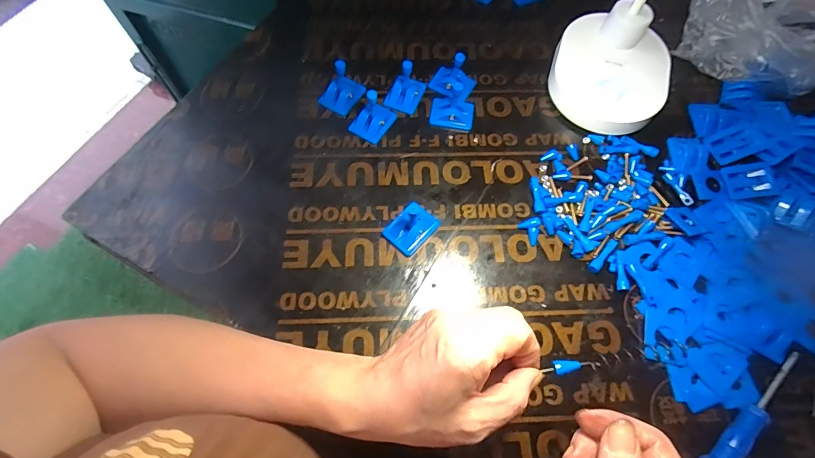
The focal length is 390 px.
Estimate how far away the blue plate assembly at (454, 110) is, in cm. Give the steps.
Edges: (430, 109), (473, 118)
Actual size across the view ≈ 4.4 cm
Apparent size = √((473 − 430)² + (118 − 109)²) = 44 px
Depth = focal length × actual size / apparent size = 390 × 4.4 / 44 = 39.0 cm
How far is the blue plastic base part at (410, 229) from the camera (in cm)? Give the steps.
Edges: (428, 210), (393, 246)
Actual size across the view ≈ 4.4 cm
Apparent size = √((428 − 393)² + (246 − 210)²) = 50 px
Depth = focal length × actual size / apparent size = 390 × 4.4 / 50 = 34.3 cm
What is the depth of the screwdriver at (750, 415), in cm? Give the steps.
Edges: (797, 351), (705, 457)
Actual size across the view ≈ 10.8 cm
Apparent size = √((797 − 705)² + (457 − 351)²) = 140 px
Depth = focal length × actual size / apparent size = 390 × 10.8 / 140 = 30.1 cm
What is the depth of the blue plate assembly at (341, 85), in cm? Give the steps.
Edges: (344, 61), (321, 105)
Actual size across the view ≈ 5.1 cm
Apparent size = √((344 − 321)² + (105 − 61)²) = 50 px
Depth = focal length × actual size / apparent size = 390 × 5.1 / 50 = 39.8 cm
